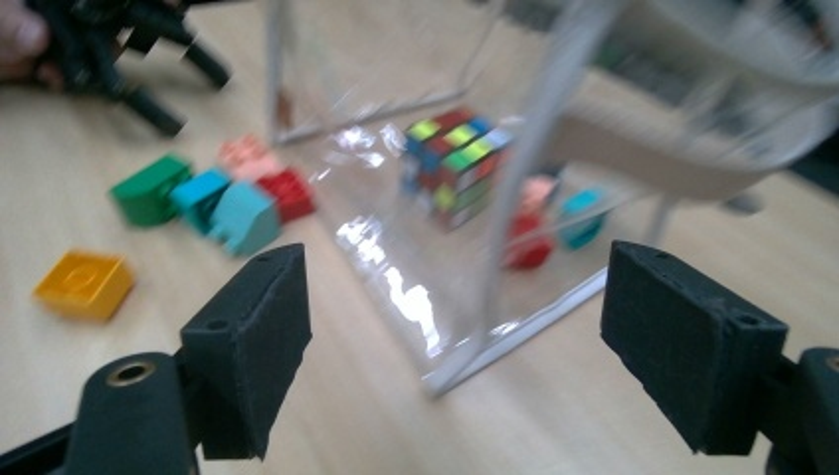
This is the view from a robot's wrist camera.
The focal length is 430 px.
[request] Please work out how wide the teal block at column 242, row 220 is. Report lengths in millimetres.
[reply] Approximately 39 mm
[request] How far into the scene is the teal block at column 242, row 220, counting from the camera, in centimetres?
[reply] Approximately 26.4 cm
